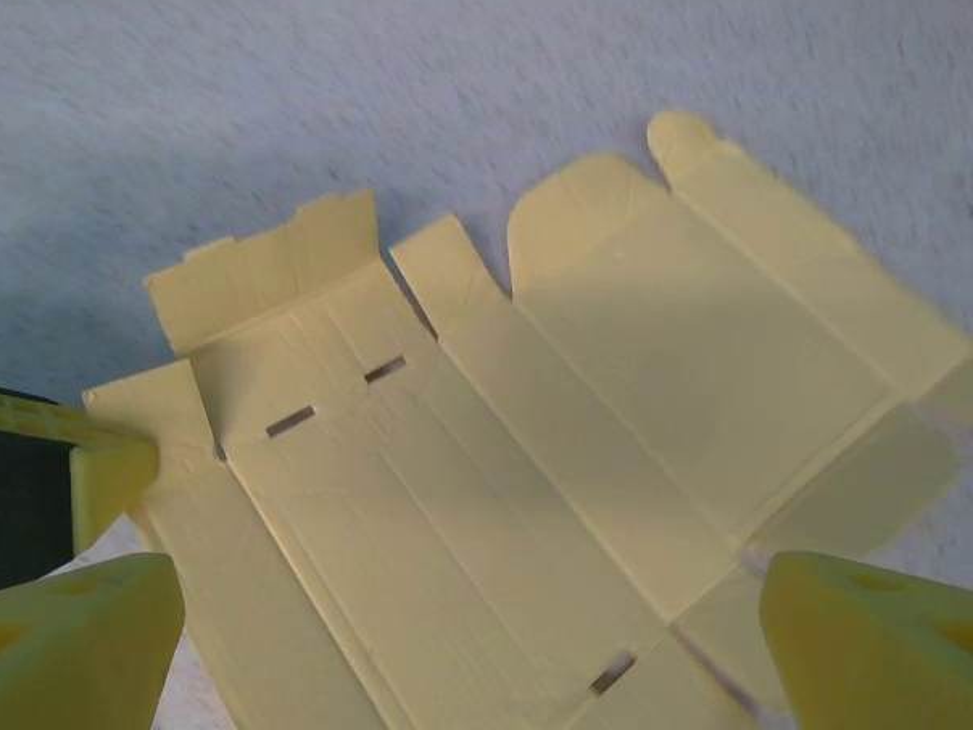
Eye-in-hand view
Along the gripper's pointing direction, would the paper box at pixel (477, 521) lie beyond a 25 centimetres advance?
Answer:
No.
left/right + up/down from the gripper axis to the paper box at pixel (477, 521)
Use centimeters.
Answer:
Right: 0.5 centimetres, then down: 9.9 centimetres.
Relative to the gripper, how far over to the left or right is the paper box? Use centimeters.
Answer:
Right: 0.5 centimetres.
